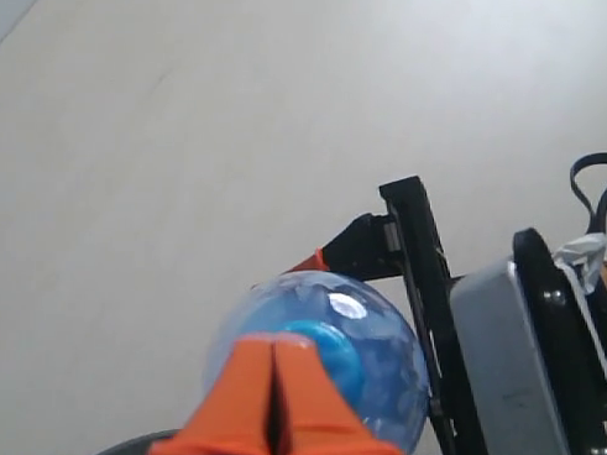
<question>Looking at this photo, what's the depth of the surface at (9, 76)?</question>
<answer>0.492 meters.</answer>
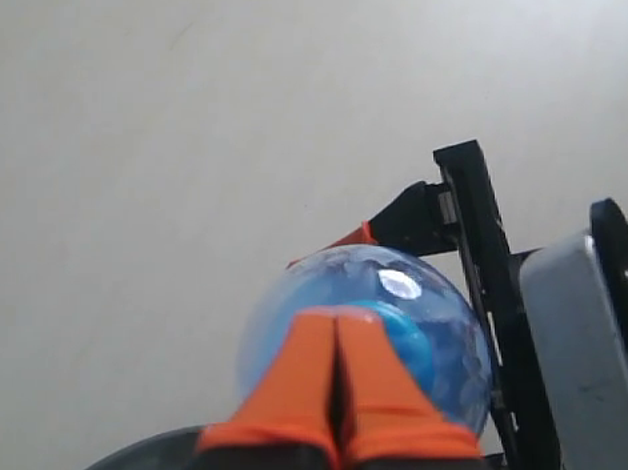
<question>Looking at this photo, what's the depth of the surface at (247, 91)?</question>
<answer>0.458 meters.</answer>
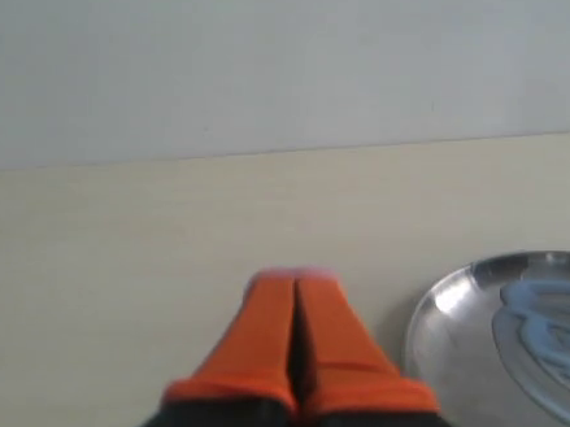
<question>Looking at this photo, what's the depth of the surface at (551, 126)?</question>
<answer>0.740 meters.</answer>
